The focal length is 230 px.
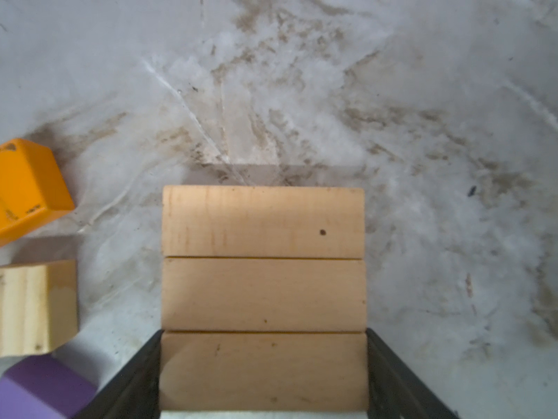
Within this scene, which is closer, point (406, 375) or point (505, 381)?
point (406, 375)

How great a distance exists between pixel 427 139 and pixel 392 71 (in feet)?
0.10

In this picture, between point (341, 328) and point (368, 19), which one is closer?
point (341, 328)

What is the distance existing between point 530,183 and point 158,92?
16.6 centimetres

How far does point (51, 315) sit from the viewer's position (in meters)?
0.08

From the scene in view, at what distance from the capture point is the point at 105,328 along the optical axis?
9.5cm

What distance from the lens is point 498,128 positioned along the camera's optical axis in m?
0.11

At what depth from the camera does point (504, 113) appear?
0.359 ft

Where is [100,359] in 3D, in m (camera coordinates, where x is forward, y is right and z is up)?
(0.095, -0.075, -0.059)

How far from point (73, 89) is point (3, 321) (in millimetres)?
90

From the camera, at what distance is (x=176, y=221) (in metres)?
0.08

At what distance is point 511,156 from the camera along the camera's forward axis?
10.9 cm

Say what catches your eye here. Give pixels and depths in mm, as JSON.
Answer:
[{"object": "tan cube", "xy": [20, 308], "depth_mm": 80}, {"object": "purple cube", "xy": [36, 388], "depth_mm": 81}]

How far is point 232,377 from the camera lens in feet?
0.27

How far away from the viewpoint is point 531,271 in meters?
0.11

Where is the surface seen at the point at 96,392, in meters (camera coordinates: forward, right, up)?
(0.093, -0.076, -0.071)

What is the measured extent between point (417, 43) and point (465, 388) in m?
0.14
